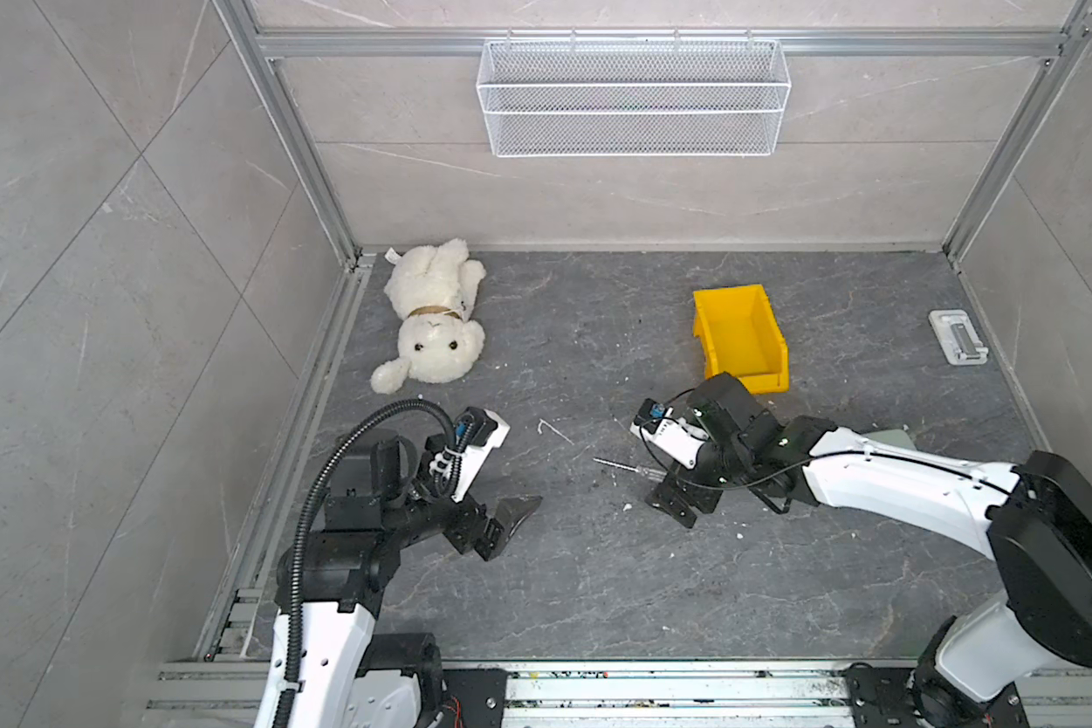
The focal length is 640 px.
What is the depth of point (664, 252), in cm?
124.0
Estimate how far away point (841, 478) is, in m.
0.59
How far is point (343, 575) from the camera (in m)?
0.51
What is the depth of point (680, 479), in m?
0.76
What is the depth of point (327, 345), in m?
1.14
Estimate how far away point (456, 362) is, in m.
1.01
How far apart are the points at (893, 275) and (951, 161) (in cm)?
22.4
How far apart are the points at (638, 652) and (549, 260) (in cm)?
69.3
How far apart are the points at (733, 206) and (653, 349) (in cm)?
32.8
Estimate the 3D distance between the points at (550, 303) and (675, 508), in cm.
49.9
